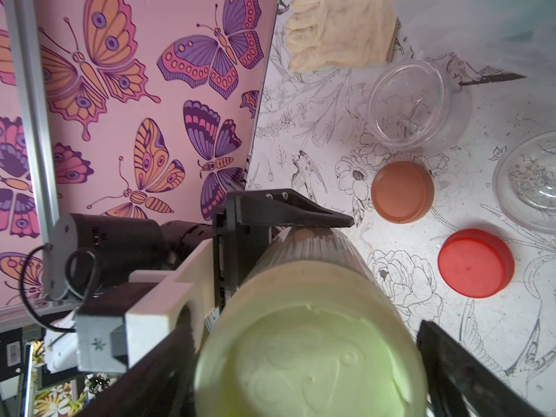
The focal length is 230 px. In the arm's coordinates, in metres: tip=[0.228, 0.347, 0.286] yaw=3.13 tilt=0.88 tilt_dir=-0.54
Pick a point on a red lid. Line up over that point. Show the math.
Red lid: at (476, 261)
Where the gripper would land: (306, 338)
Error right in the picture ≈ 0.010 m
Error up in the picture ≈ -0.017 m (as if seen from straight overhead; perspective puts the point's pixel above the landing spot)
Picture right, in the arm's axes = (cos(yaw), sin(yaw)) = (cos(3.13), sin(3.13)) = (-1.000, 0.012)
Picture up, in the arm's axes = (-sin(yaw), cos(yaw)) = (-0.012, -1.000)
Move = error right × picture right + error up × picture up = 0.010 × (-1.000, 0.012) + (-0.017) × (-0.012, -1.000) = (-0.010, 0.017) m
Target = tip + move = (0.228, 0.347) + (-0.010, 0.017) = (0.218, 0.364) m
Length of the move = √((-0.010)² + 0.017²) = 0.01972 m
Lined up before the move (within 0.02 m)? 0.01972 < 0.02, so yes
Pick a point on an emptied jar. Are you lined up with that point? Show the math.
Emptied jar: at (418, 110)
Where the gripper would land: (306, 338)
Error right in the picture ≈ -0.027 m (as if seen from straight overhead; perspective puts the point's pixel right of the landing spot)
Error up in the picture ≈ 0.128 m
Picture right, in the arm's axes = (cos(yaw), sin(yaw)) = (cos(3.13), sin(3.13)) = (-1.000, 0.012)
Picture up, in the arm's axes = (-sin(yaw), cos(yaw)) = (-0.012, -1.000)
Move = error right × picture right + error up × picture up = -0.027 × (-1.000, 0.012) + 0.128 × (-0.012, -1.000) = (0.025, -0.128) m
Target = tip + move = (0.228, 0.347) + (0.025, -0.128) = (0.253, 0.219) m
Length of the move = √(0.025² + (-0.128)²) = 0.130 m
Lined up (within 0.02 m)? 0.130 ≥ 0.02, so no
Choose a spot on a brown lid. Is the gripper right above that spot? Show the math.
Brown lid: at (402, 188)
Where the gripper would land: (306, 338)
Error right in the picture ≈ -0.079 m (as if seen from straight overhead; perspective puts the point's pixel right of the landing spot)
Error up in the picture ≈ 0.058 m
Picture right, in the arm's axes = (cos(yaw), sin(yaw)) = (cos(3.13), sin(3.13)) = (-1.000, 0.012)
Picture up, in the arm's axes = (-sin(yaw), cos(yaw)) = (-0.012, -1.000)
Move = error right × picture right + error up × picture up = -0.079 × (-1.000, 0.012) + 0.058 × (-0.012, -1.000) = (0.078, -0.059) m
Target = tip + move = (0.228, 0.347) + (0.078, -0.059) = (0.306, 0.288) m
Length of the move = √(0.078² + (-0.059)²) = 0.098 m
Lined up (within 0.02 m)? 0.098 ≥ 0.02, so no
